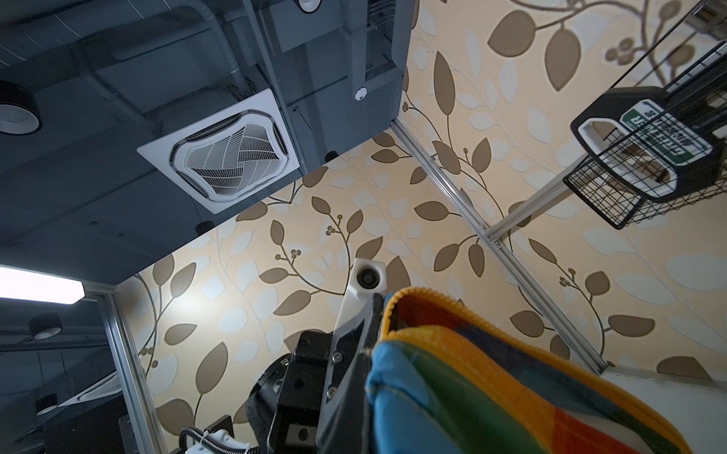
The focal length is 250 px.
How much distance lies between the point at (246,62) and the point at (559,349), point to point? Measure in m. Round it. approx. 2.37 metres
Nearer to camera: the point at (246,62), or the point at (320,393)? the point at (320,393)
Measure the straight-line distance from the point at (131,56) to the point at (320,393). Measure in m. Round it. approx. 2.12 metres
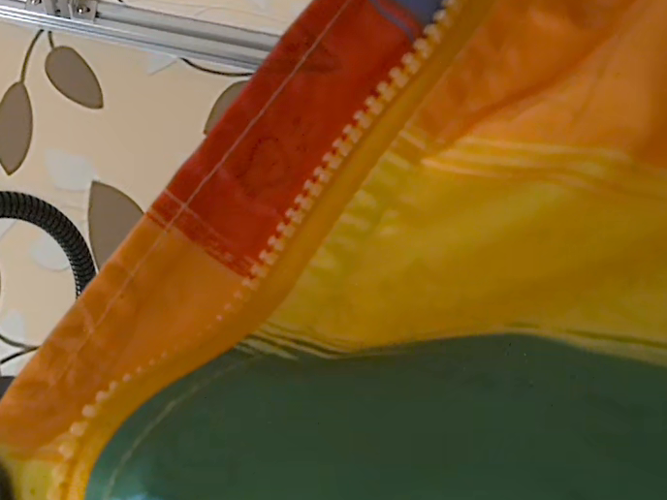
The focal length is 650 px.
How much distance lies between the point at (187,64) and the point at (111,274), point to point? Measure in m. Round it. approx. 0.76 metres
Nearer to camera: the point at (223,5), or the point at (383,150)? the point at (383,150)
Measure the straight-line distance from the point at (383,150) to the point at (253,46). Measure in m. Round it. approx. 0.73 metres
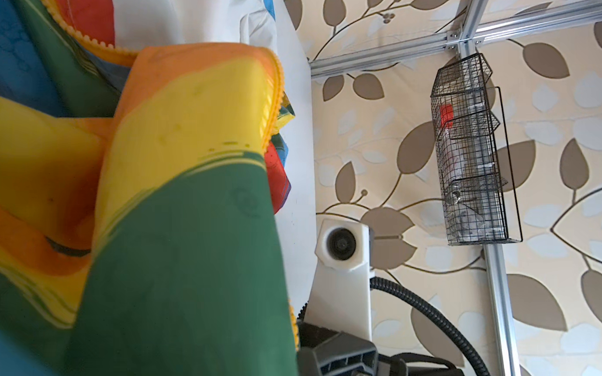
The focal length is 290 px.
How much distance lies between the point at (345,322) and the point at (367,96), point to point? Measure in m. Round it. approx. 0.77 metres
Nearer to camera: the point at (458,191), or the point at (271,41)? the point at (271,41)
Measure the straight-line distance from the point at (176,102) to the point at (271,41). Measure in m. Round it. approx. 0.28 metres
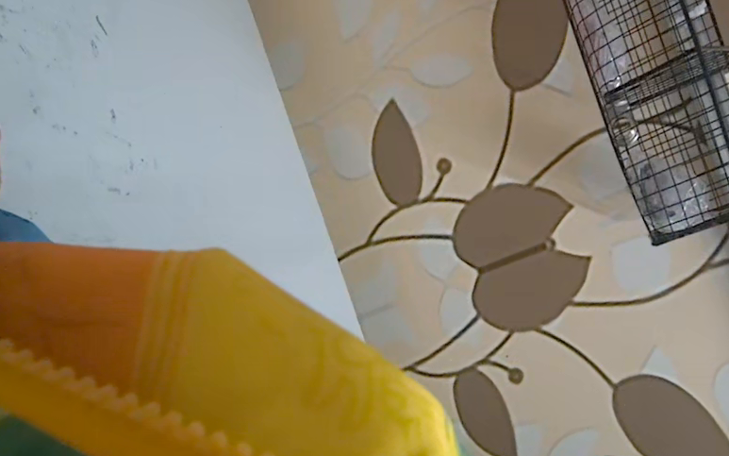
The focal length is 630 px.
How much distance lies between the point at (564,303) and the point at (458,86), point to point? Measure in m. Round it. approx. 0.25 metres
Nearer to camera: the point at (230,137), or the point at (458,86)? the point at (230,137)
Measure the straight-line distance from the point at (450,86) to the point at (103,88). Measure in m. Round it. approx. 0.36 metres
